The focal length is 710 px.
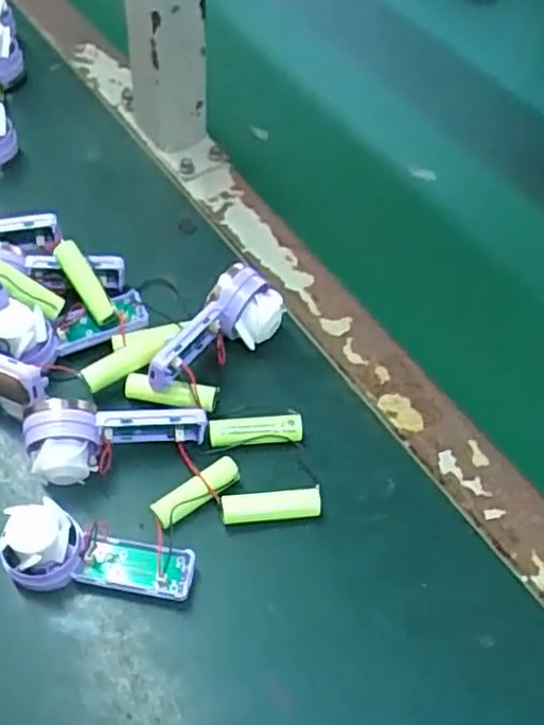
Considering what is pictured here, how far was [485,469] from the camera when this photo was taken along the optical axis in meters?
0.39

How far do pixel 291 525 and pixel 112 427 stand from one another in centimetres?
10.6

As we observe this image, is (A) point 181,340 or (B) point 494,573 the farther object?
(A) point 181,340

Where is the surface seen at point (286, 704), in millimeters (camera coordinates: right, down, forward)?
(8, 157, 306)

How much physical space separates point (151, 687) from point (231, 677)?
3.8 centimetres

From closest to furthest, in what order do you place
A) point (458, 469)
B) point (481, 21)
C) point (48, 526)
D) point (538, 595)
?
point (48, 526)
point (538, 595)
point (458, 469)
point (481, 21)

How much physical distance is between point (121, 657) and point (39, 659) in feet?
0.13

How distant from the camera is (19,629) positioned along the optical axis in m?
0.32

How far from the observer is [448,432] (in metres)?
0.40

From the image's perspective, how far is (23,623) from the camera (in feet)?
1.05

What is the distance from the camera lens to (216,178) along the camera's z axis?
528 millimetres

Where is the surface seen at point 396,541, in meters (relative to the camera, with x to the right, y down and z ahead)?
(0.062, 0.091, 0.355)

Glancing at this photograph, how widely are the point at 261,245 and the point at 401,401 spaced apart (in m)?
0.15

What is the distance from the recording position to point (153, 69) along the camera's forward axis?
1.680 feet

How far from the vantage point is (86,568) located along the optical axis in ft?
1.07

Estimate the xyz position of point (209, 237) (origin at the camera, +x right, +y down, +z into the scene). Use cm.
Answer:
(-4.3, -7.9, 49.8)

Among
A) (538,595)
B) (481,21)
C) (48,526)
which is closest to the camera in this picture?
(48,526)

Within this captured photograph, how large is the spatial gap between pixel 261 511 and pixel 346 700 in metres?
0.10

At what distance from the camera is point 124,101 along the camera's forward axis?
0.58 metres

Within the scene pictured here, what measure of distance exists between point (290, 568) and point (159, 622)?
2.76 inches

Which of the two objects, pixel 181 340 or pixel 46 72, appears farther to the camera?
pixel 46 72

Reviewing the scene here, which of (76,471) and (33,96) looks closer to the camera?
(76,471)

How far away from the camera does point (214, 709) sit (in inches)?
11.85
